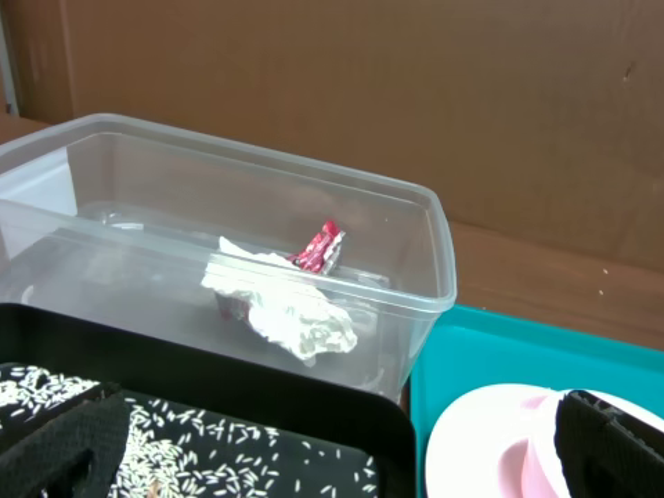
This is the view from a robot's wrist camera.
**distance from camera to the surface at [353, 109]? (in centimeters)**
57.8 cm

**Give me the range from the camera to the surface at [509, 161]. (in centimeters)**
56.9 cm

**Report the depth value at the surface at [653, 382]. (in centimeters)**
39.1 cm

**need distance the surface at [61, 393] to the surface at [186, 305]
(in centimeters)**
8.9 cm

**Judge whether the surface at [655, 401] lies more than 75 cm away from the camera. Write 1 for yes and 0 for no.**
0

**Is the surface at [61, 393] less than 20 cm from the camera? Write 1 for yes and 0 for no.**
0

